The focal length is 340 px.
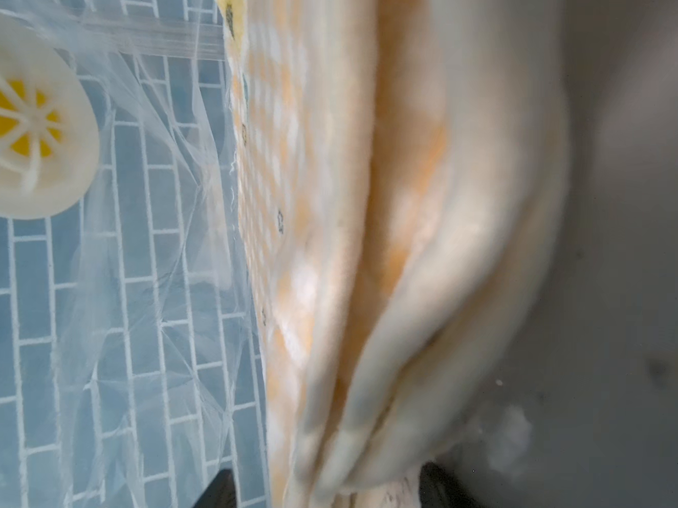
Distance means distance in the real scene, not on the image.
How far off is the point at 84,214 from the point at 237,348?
10.74 inches

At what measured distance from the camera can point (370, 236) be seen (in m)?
0.062

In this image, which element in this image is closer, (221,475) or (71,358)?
(221,475)

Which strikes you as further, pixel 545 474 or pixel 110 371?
pixel 110 371

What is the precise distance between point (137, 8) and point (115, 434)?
1.817 ft

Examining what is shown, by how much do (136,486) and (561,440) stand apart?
532 millimetres

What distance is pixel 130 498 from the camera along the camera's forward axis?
0.410m

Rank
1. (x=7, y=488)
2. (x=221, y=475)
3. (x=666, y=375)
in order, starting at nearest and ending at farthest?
(x=666, y=375) → (x=221, y=475) → (x=7, y=488)

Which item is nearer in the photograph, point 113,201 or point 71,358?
point 71,358

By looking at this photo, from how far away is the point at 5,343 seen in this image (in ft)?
1.301

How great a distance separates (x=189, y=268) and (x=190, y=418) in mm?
198

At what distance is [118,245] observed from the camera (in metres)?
0.467

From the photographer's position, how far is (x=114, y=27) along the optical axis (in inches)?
19.93

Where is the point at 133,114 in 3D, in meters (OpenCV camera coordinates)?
(-0.305, -0.191, 0.510)

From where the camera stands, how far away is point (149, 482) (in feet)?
1.381

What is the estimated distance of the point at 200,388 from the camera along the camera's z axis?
1.533 feet

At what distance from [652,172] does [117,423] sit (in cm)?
54.6

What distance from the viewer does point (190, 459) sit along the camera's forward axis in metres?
0.444

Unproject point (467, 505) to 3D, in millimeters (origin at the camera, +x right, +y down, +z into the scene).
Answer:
(28, 51, 73)

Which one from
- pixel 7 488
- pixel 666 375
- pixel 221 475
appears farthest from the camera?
pixel 7 488

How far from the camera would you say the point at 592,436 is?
55mm

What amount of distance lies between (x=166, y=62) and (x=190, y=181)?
7.10 inches

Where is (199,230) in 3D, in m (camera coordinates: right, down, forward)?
(-0.211, -0.031, 0.511)
